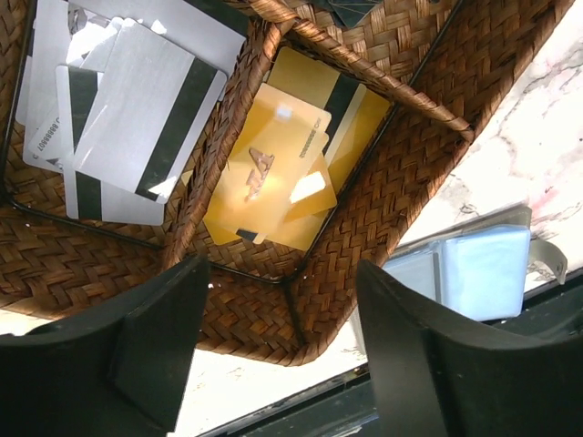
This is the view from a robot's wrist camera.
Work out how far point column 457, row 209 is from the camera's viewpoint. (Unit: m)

0.271 m

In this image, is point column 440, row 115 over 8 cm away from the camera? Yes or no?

yes

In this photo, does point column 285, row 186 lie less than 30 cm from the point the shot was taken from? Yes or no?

yes

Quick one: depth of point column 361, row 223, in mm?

206 mm

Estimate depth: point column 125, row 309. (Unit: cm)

8.7 cm

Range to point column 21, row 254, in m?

0.174 m

